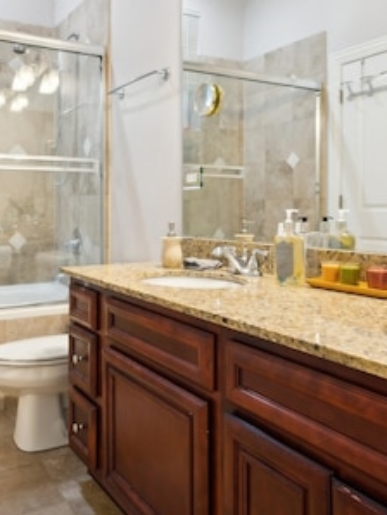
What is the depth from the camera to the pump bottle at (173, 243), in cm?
202.1
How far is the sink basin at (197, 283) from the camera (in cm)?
179.6
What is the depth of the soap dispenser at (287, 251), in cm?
151.6
